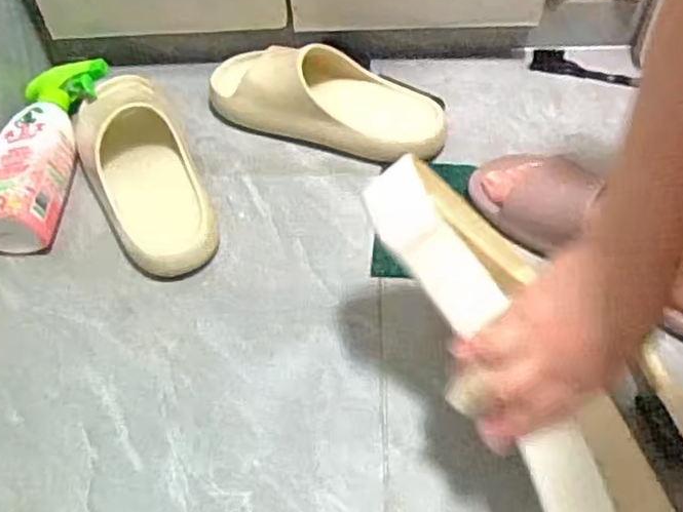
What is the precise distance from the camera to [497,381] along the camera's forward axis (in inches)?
17.86

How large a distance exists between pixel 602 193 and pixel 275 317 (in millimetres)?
312

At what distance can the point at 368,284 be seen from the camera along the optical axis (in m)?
0.664

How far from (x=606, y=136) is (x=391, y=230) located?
387 millimetres

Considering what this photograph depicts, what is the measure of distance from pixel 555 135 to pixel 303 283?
33.3cm

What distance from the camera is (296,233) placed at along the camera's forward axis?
701 millimetres

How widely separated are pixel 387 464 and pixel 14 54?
56.5 cm

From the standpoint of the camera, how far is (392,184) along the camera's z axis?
0.498 meters

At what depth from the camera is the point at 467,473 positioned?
1.877 feet

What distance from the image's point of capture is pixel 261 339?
0.631m

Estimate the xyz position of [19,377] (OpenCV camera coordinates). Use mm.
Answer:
(-285, 107, 613)

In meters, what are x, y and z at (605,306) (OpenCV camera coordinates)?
(0.159, 0.030, 0.425)

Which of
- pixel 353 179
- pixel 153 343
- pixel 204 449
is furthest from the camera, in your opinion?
pixel 353 179

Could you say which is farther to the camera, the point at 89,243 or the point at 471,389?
the point at 89,243

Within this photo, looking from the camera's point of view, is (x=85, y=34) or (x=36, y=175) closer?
(x=36, y=175)

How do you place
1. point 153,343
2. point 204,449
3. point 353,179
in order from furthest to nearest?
1. point 353,179
2. point 153,343
3. point 204,449

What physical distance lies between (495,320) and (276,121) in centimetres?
38.1

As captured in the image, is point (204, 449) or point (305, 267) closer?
point (204, 449)

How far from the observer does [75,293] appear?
661 mm

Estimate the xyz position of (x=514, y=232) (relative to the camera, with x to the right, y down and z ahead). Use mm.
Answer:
(168, -23, 683)

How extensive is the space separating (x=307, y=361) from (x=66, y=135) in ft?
1.140

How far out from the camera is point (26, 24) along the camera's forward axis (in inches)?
29.06

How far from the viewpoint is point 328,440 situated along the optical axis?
57.8 cm
